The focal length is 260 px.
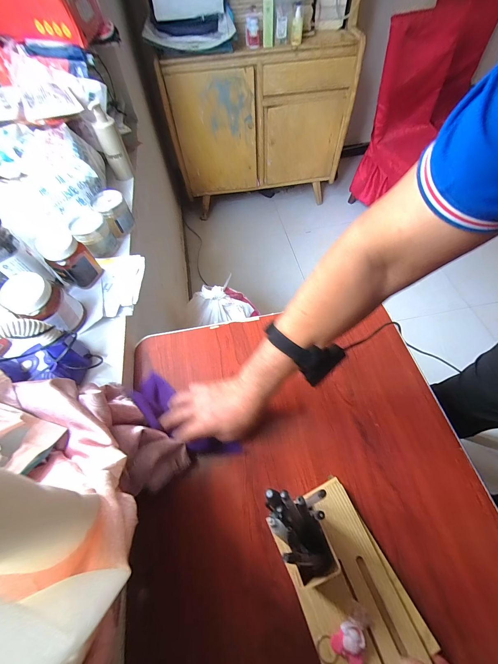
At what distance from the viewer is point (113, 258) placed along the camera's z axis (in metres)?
0.631

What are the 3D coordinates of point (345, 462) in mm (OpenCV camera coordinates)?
(159, 214, 433)

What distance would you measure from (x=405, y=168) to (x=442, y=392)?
67.66 inches

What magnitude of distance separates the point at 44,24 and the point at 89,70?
0.367 feet

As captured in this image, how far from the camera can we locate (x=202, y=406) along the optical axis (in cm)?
41.3

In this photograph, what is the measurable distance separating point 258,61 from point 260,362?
1584 mm

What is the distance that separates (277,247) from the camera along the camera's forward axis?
203.8 cm

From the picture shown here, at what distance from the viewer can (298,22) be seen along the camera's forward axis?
1.192 metres

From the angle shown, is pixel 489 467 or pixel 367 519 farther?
pixel 489 467

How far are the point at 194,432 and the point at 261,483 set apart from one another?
0.455 ft

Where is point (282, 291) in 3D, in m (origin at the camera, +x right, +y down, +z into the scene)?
(0.277, -0.334, 2.157)

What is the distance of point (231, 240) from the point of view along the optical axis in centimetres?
193.2

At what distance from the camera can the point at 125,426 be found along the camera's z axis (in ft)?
1.244

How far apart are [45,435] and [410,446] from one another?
0.535 m

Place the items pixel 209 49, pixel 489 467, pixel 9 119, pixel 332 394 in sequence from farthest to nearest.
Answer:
1. pixel 209 49
2. pixel 489 467
3. pixel 9 119
4. pixel 332 394

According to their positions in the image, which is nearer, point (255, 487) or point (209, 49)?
point (255, 487)

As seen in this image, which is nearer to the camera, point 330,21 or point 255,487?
point 255,487

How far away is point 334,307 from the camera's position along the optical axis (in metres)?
0.305

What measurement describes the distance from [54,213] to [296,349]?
0.655 metres

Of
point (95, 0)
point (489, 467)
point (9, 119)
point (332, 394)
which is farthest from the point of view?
point (489, 467)

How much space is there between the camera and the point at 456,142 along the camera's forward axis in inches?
7.61

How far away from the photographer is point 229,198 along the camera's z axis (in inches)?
70.90

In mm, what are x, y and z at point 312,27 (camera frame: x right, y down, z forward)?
(321, -1527, 1326)
